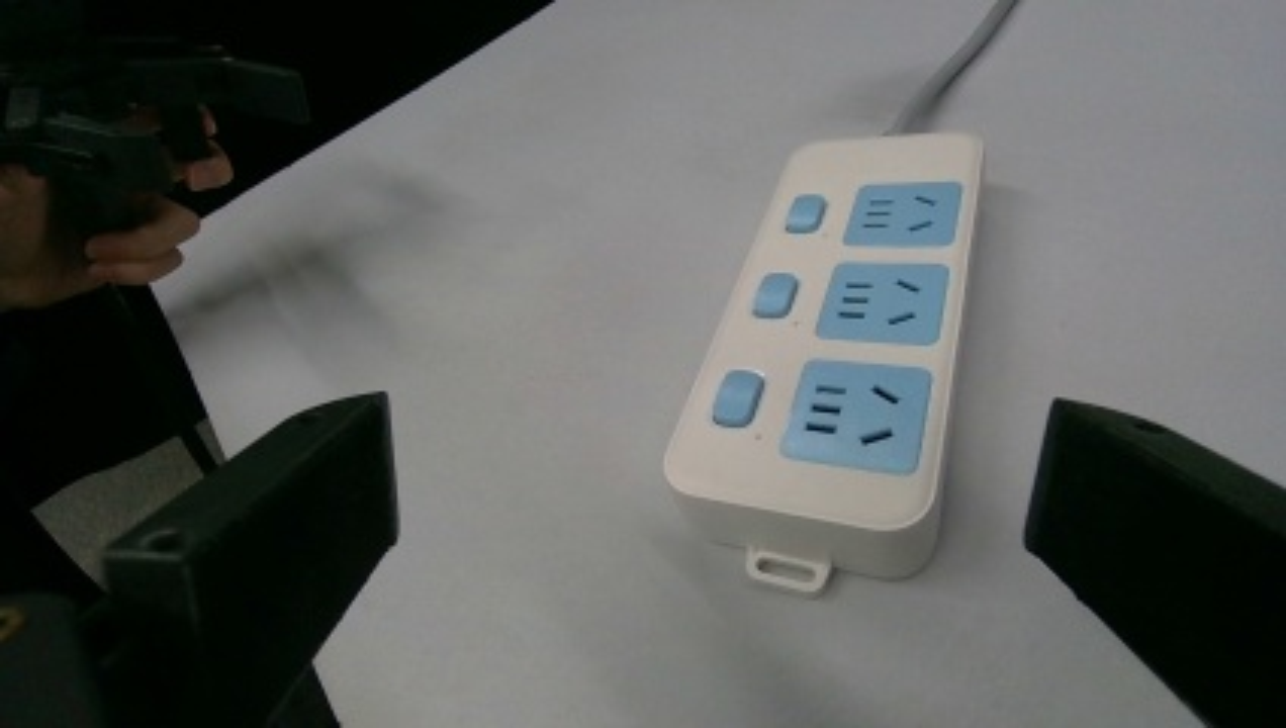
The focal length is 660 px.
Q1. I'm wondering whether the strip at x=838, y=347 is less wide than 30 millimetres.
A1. nope

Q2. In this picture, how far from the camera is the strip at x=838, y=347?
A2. Looks like 18.9 centimetres.

